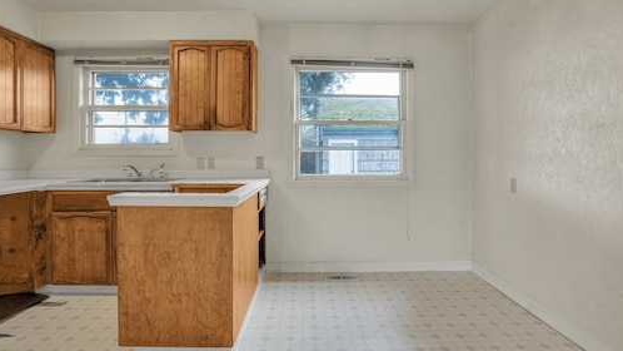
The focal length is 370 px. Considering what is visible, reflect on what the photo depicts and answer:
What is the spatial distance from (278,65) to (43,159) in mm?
2524

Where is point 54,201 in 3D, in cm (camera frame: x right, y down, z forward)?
(-212, 21, 310)

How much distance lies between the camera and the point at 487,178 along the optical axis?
3459 mm

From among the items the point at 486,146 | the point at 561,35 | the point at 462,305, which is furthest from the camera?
the point at 486,146

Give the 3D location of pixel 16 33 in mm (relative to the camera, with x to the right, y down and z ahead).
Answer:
(-2551, -1233, 3177)

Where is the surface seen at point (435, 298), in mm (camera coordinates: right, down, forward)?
(1013, 997, 3056)

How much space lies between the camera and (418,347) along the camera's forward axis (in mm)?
2285

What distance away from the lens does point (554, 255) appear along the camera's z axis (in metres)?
2.54

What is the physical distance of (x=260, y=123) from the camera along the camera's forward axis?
3747 millimetres

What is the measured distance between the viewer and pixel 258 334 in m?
2.47

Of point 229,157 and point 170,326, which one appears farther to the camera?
point 229,157

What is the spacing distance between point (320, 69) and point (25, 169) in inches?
122

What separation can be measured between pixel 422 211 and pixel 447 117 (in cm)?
100

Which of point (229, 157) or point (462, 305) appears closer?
point (462, 305)

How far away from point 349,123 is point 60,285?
2.94 meters

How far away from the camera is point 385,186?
3794 millimetres

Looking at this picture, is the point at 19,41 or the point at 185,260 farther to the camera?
the point at 19,41

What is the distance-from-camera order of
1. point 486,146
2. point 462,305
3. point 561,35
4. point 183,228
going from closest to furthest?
1. point 183,228
2. point 561,35
3. point 462,305
4. point 486,146

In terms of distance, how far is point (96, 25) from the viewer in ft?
11.1

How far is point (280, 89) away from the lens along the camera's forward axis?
373cm

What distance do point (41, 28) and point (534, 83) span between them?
4.25 metres

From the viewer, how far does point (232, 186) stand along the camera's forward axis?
3152 millimetres

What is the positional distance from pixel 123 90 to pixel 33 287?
1.95 m
